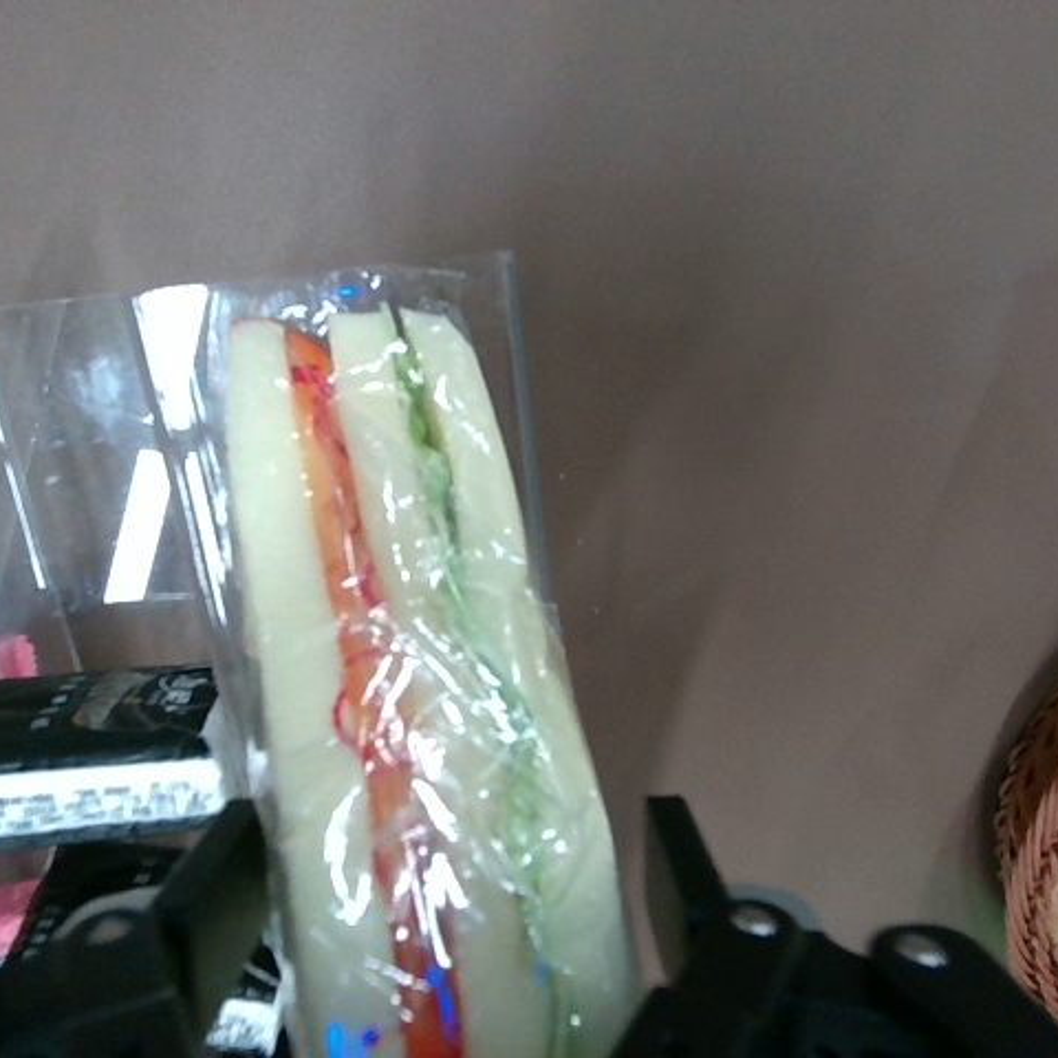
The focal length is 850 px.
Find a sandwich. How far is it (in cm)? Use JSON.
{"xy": [446, 849], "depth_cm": 11.9}
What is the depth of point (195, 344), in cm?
17.4
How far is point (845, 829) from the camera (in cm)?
41.9
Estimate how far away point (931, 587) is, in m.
0.39
